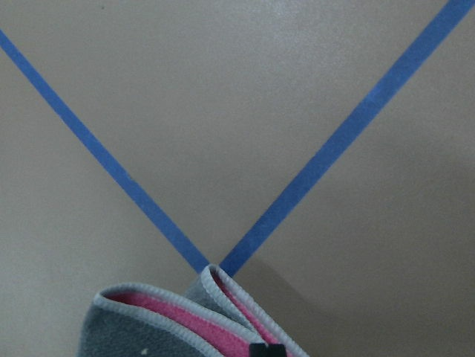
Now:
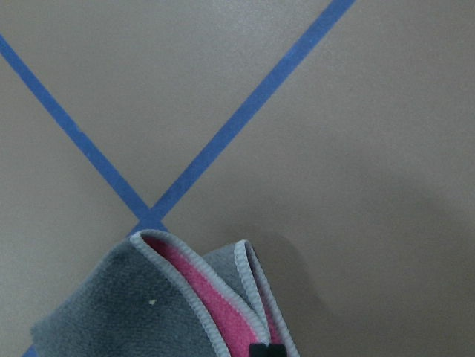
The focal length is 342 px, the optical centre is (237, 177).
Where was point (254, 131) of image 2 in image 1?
[334, 183]
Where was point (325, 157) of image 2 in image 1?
[423, 216]
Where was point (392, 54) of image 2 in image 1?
out of view
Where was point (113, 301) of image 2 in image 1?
out of view
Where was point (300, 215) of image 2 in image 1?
[395, 283]
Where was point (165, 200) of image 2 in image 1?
[232, 259]
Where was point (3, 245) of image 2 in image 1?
[55, 300]
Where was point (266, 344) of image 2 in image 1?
moved
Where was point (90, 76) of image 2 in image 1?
[139, 118]
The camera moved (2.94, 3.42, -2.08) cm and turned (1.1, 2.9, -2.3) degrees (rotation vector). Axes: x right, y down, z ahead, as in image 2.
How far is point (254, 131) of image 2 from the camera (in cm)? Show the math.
In image 1: (334, 183)
Lens distortion: small
Corrected for the turn = (334, 183) rotated by (-1.1, -2.9, 2.3) degrees = (315, 193)
Disparity in y = 193 - 131 = 62 px
Pixels from centre = 193 - 177 = 16 px
Depth = (focal length * move down - pixels from centre * move ahead) / disparity = (342 * 3.42 - 16 * (-2.08)) / 62 = (1169.64 - (-33.28)) / 62 = 1202.92 / 62 = 19.4 cm
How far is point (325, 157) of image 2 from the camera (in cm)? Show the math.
In image 1: (423, 216)
Lens distortion: small
Corrected for the turn = (423, 216) rotated by (-1.1, -2.9, 2.3) degrees = (400, 229)
Disparity in x = 400 - 325 = 75 px
Pixels from centre = 400 - 237 = 163 px
Depth = (focal length * move right - pixels from centre * move ahead) / disparity = (342 * 2.94 - 163 * (-2.08)) / 75 = (1005.48 - (-339.04)) / 75 = 1344.52 / 75 = 17.9 cm
